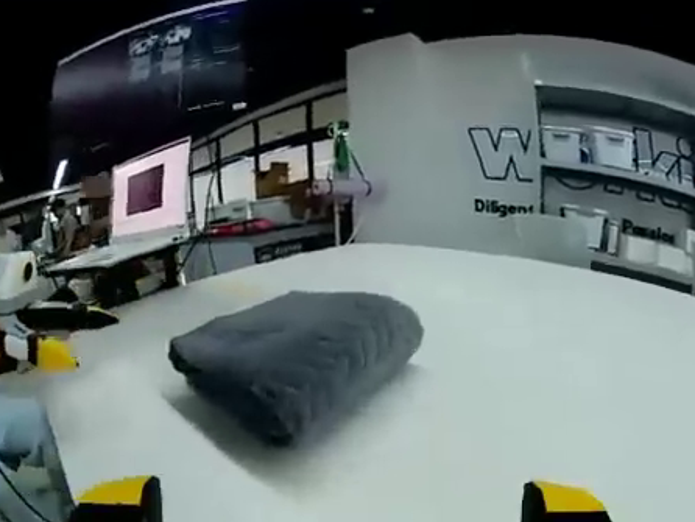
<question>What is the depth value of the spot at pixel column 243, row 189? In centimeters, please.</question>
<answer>489.6cm.</answer>
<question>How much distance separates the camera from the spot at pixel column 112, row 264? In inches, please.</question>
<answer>20.3in.</answer>
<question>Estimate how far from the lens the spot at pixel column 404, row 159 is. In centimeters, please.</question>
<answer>286.7cm.</answer>
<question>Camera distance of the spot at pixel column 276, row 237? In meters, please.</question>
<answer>2.588m.</answer>
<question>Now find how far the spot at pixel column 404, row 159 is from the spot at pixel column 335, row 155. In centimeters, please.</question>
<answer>63.6cm.</answer>
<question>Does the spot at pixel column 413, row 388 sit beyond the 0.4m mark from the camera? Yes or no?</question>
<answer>No.</answer>
